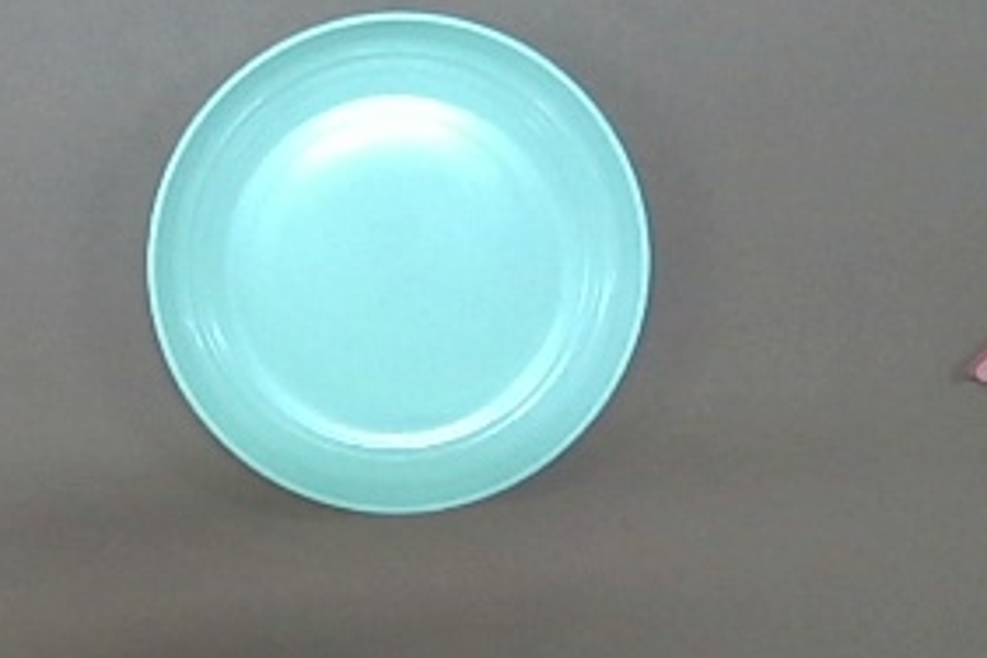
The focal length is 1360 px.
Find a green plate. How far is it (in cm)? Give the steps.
Location: (397, 225)
Edge pixels: (222, 439), (576, 85)
Span in pixels = √((576 - 222)² + (439 - 85)²) = 501 px
Actual span ≈ 19.6 cm
Depth = focal length · actual span / span in pixels = 1360 · 19.6 / 501 = 53.2 cm
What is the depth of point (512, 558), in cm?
57.7
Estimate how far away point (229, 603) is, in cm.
57.8
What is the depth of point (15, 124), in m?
0.550
